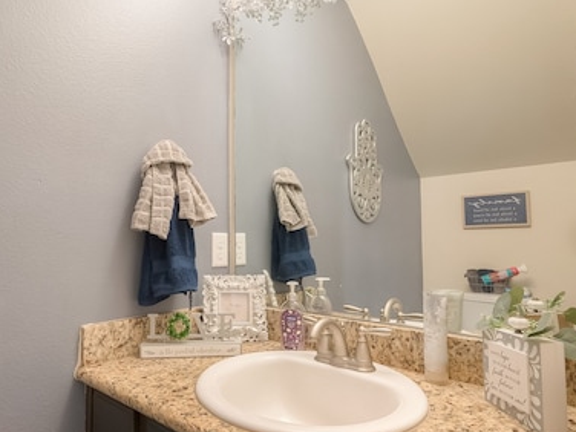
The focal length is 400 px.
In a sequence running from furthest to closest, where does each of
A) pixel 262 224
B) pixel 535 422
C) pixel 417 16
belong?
pixel 262 224 > pixel 417 16 > pixel 535 422

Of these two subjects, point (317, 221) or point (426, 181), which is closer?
point (426, 181)

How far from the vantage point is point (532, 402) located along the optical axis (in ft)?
2.34

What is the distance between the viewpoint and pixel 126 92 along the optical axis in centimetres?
109

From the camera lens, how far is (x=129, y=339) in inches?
41.7

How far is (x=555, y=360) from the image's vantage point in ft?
2.30

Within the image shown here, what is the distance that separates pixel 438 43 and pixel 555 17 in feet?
0.76

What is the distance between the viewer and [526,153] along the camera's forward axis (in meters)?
0.93

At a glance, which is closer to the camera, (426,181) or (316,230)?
(426,181)

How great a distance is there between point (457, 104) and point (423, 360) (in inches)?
24.3

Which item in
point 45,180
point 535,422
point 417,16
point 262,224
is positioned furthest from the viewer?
point 262,224

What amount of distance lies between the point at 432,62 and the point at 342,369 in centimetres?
79

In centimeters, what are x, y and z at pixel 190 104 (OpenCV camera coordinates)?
(-32, -35, 126)

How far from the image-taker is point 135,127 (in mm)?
1105

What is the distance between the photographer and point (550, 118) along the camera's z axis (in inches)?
36.1

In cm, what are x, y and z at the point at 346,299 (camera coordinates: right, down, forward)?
(16, 24, 119)

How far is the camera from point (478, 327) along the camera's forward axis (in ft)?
3.06

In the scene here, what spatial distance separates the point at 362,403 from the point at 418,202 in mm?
506

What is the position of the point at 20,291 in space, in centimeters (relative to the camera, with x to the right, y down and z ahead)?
(-63, 18, 87)

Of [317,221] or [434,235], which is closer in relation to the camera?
[434,235]

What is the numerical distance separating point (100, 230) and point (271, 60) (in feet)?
2.63

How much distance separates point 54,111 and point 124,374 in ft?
2.22

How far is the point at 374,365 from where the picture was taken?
94 centimetres
